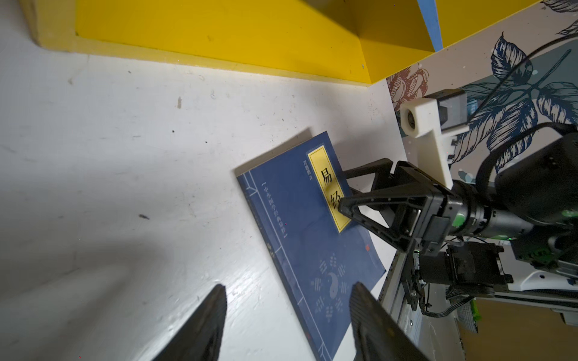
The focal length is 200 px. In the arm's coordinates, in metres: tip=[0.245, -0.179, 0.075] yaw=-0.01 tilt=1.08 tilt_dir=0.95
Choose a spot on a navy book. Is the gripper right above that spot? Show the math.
Navy book: pixel (324, 254)
Going straight down, the gripper lands at: (215, 282)
Gap right in the picture ≈ 0.110 m
Gap up in the picture ≈ 0.015 m
Picture right, in the arm's axes = (cos(yaw), sin(yaw)) = (cos(-0.01), sin(-0.01)) = (1.000, -0.010)
Picture up, in the arm's axes = (-sin(yaw), cos(yaw)) = (0.010, 1.000)
Move = gap right × picture right + gap up × picture up = 0.110 × (1.000, -0.010) + 0.015 × (0.010, 1.000) = (0.110, 0.014) m
Goal = tip + move = (0.245, -0.179) + (0.110, 0.014) = (0.355, -0.165) m
Length of the move = √(0.110² + 0.014²) = 0.111 m
Lined up (within 0.02 m)? 0.111 ≥ 0.02, so no
